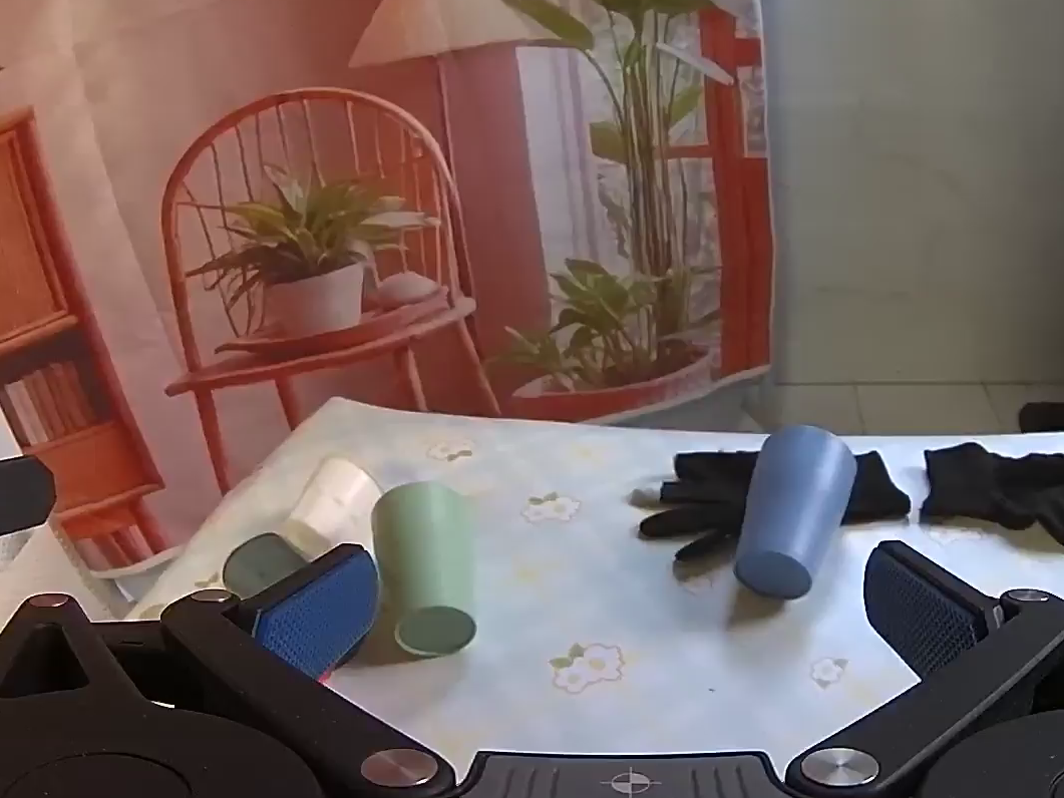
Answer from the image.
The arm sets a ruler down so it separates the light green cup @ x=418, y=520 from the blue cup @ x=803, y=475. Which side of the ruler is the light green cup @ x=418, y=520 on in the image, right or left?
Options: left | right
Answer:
left
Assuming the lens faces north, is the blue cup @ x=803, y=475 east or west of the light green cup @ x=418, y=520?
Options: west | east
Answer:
east
